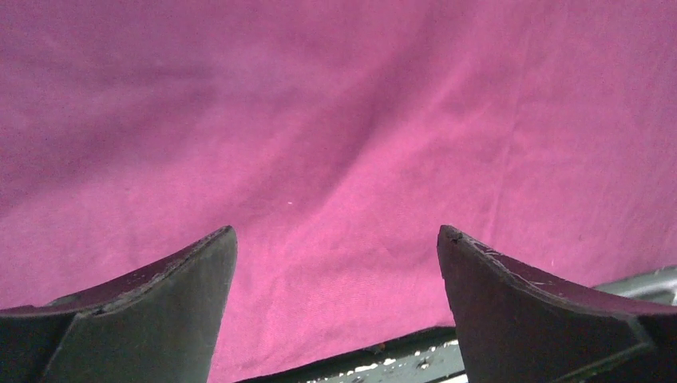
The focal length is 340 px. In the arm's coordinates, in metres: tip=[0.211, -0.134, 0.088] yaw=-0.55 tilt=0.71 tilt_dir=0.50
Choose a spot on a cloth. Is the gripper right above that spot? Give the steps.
Cloth: pixel (334, 125)
Where the gripper would land: (288, 189)
Offset right in the picture ≈ 0.031 m
Offset up in the picture ≈ 0.039 m
Picture right, in the arm's axes = (cos(yaw), sin(yaw)) = (cos(-0.55), sin(-0.55)) = (0.853, -0.523)
Picture up, in the arm's axes = (-sin(yaw), cos(yaw)) = (0.523, 0.853)
Move = offset right · picture right + offset up · picture up = 0.031 · (0.853, -0.523) + 0.039 · (0.523, 0.853) = (0.047, 0.017) m
Target = tip + move = (0.211, -0.134) + (0.047, 0.017) = (0.258, -0.117) m
Length of the move = √(0.047² + 0.017²) = 0.050 m
Lined up (within 0.02 m)? 0.050 ≥ 0.02, so no
